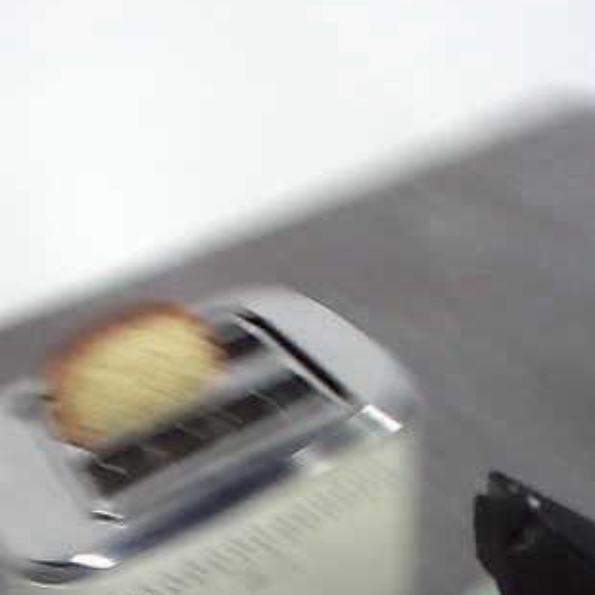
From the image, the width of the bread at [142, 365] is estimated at 0.065 metres.
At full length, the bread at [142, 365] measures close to 0.104 metres.
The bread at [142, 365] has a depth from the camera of 0.504 metres.
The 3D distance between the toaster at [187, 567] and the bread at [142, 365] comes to 0.120 metres.
